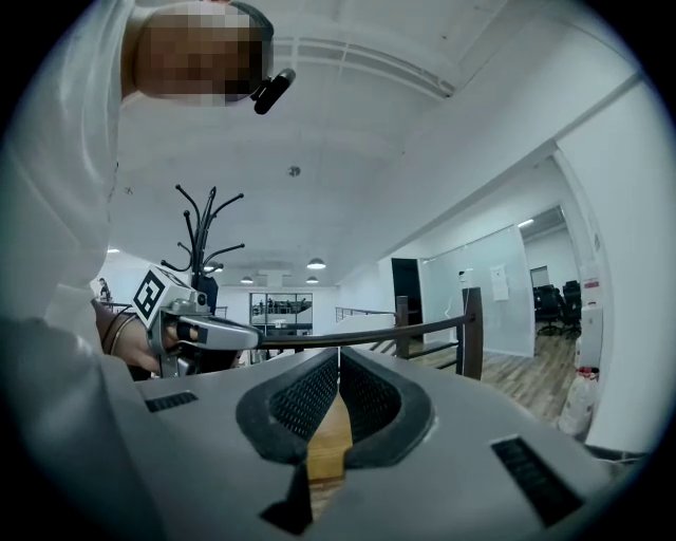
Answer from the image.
What distance is there between the coat stand at pixel <207, 228> and point <395, 143> in centimetres? Return JSON.
Answer: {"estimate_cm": 291}
How far is point <395, 143> from where the picture was taken in centimetres? Return JSON.
Answer: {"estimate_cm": 216}
Next, the distance between point <415, 151> and point <340, 182>. Answer in centimetres. Return JSON.
Answer: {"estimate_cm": 156}
Could you estimate how far the coat stand at pixel <207, 228> is from the camera in centimetres? Return JSON.
Answer: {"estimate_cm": 56}
Could you estimate how far point <393, 188> is from the camera in centimetres? Return JSON.
Answer: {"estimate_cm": 264}
